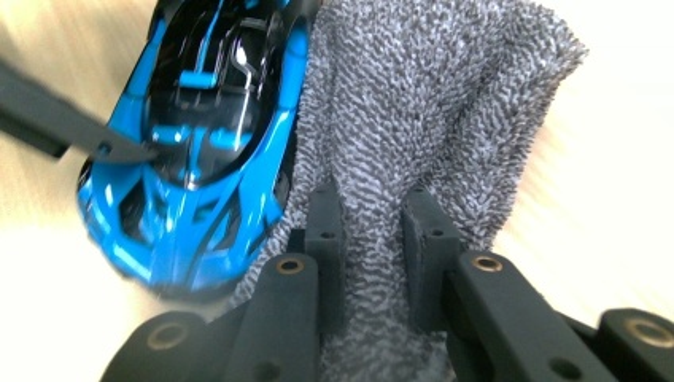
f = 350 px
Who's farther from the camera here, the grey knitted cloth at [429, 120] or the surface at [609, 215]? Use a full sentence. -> Given the grey knitted cloth at [429, 120] and the surface at [609, 215], the farther one from the lens is the surface at [609, 215].
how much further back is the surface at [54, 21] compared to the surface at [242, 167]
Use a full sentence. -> Relative to the camera, the surface at [54, 21] is deeper than the surface at [242, 167] by 55 mm.
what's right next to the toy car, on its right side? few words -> a grey fuzzy cloth
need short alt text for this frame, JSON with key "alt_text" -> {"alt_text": "Black gripper fingers at a grey fuzzy cloth, with a blue and black toy car beside it on a light wooden surface"}
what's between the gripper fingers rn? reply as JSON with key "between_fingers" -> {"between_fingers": "grey fuzzy cloth"}
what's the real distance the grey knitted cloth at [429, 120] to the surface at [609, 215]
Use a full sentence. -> The estimated distance from the surface at [609, 215] to the grey knitted cloth at [429, 120] is 90 mm.
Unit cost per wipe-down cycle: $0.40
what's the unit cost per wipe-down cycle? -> The unit cost per wipe-down cycle is $0.40.
